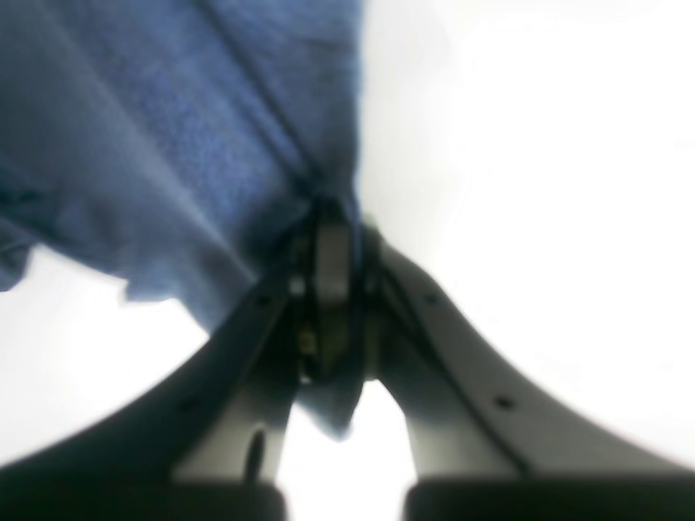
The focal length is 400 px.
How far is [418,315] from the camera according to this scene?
0.257ft

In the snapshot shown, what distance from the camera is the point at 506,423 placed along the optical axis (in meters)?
0.054

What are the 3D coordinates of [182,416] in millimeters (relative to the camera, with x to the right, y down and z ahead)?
(-23, 22, 55)

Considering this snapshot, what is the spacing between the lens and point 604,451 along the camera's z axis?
51 millimetres

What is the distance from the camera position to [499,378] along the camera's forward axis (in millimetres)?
63

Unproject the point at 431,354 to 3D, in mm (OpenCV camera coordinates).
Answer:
(15, 17, 69)

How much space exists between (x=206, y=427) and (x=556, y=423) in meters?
0.048

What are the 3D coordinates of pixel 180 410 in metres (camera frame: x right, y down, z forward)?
(-0.024, 0.021, 0.057)

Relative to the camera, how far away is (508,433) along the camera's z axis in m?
0.053

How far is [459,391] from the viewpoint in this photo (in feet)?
0.199

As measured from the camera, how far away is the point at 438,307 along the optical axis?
8.1 cm

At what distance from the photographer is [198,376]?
6.4 cm

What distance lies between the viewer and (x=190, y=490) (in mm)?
39

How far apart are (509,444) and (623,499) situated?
1.4 cm
